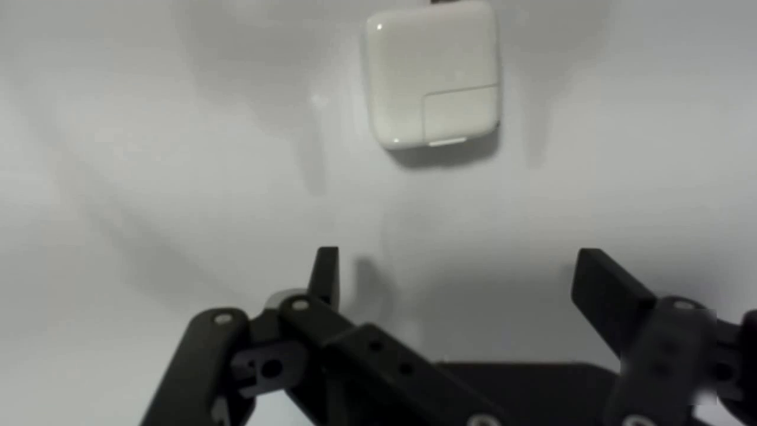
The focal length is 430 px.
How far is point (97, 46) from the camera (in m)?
0.158
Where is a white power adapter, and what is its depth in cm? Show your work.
Position in the image: (431, 65)
Opposite edges: (364, 83), (501, 67)
Size in the image = sqrt((501 - 364)**2 + (83 - 67)**2) = 138 px
Actual size ~ 4.7 cm
Depth = focal length * actual size / size in the image = 430 * 4.7 / 138 = 14.6 cm
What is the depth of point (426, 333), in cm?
21.4
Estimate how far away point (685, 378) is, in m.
0.083
